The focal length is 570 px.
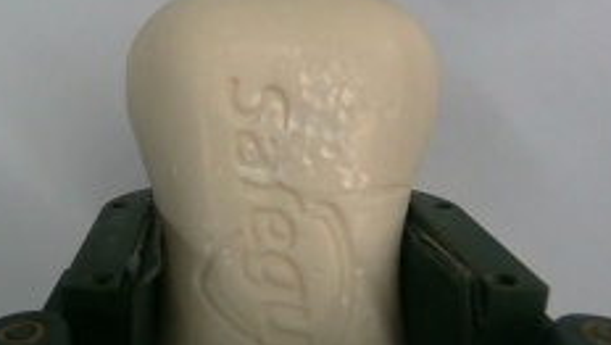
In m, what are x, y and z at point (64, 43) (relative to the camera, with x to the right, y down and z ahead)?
(-0.072, -0.039, 0.166)

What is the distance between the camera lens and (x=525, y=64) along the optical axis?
7.63 inches

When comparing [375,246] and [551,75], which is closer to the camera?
[375,246]

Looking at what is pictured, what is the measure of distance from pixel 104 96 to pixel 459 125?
0.109 metres

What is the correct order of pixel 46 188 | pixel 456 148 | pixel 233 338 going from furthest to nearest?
pixel 456 148 > pixel 46 188 > pixel 233 338

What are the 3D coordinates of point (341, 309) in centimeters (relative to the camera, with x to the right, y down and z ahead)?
(0.5, 1.9, 8.1)

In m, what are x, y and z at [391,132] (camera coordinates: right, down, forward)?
(0.012, -0.006, 0.086)

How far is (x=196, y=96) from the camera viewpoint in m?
0.079

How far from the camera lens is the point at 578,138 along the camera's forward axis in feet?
0.635

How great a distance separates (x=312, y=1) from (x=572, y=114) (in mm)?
136

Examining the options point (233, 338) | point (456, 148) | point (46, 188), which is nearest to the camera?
point (233, 338)

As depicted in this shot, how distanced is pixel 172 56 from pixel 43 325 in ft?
0.131

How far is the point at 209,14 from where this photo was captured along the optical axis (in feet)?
0.269

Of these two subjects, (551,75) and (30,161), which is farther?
(551,75)

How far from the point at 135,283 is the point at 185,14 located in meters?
0.039

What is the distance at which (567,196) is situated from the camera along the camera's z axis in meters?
0.190

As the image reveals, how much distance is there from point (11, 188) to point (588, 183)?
17.6 cm

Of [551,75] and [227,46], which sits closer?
[227,46]

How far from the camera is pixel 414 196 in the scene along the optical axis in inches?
3.92

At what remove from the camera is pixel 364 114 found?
83 mm

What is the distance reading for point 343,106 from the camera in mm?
82

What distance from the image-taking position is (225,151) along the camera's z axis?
79 millimetres

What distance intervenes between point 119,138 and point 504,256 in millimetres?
120
